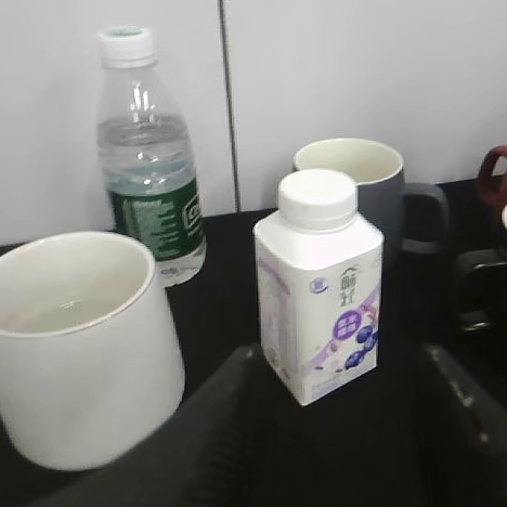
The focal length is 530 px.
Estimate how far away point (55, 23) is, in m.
0.362
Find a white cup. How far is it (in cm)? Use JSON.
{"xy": [79, 347], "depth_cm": 22.7}
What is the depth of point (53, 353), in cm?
22.3
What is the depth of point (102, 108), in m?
0.326
